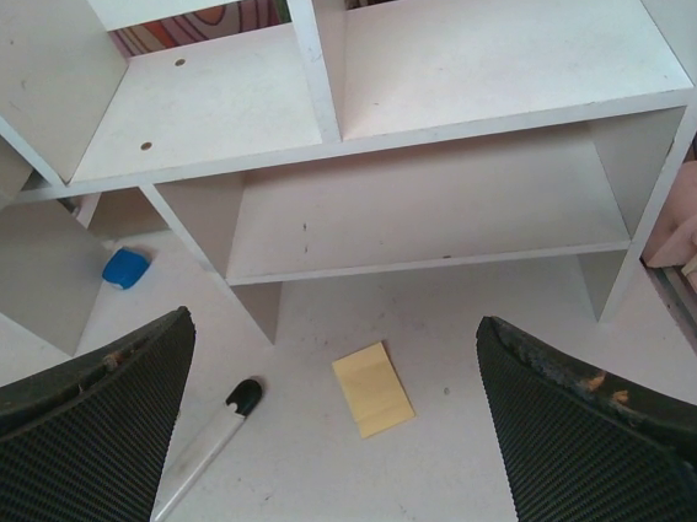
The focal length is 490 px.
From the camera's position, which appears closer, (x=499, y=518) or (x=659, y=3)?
(x=659, y=3)

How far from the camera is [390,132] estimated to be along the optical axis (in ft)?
0.900

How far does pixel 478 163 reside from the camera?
41.7 cm

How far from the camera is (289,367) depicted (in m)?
0.481

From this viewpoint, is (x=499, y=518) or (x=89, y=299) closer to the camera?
(x=499, y=518)

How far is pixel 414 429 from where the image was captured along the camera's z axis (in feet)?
1.382

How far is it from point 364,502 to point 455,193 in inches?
10.44

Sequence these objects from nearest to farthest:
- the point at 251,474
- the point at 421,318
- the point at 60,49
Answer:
the point at 60,49 < the point at 251,474 < the point at 421,318

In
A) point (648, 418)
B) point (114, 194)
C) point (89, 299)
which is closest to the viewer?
point (648, 418)

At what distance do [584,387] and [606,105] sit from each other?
8.50 inches

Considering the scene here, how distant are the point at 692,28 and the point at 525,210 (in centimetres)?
16.0

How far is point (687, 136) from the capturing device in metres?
0.269

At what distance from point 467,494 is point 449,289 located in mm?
193

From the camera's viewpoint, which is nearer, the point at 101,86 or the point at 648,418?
the point at 648,418

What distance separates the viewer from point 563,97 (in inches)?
10.27

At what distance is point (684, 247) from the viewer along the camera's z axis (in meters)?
0.439

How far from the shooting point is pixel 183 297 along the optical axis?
1.851ft

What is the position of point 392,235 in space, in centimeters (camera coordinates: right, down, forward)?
(3.6, -2.1, 39.3)

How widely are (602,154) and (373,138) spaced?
8.52 inches

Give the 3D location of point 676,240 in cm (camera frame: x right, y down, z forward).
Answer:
(29.1, -1.8, 43.4)

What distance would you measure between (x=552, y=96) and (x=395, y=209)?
0.168 metres

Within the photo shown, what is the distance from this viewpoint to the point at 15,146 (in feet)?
0.940

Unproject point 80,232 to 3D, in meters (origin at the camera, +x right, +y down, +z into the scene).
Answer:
(-0.325, -0.034, 0.581)
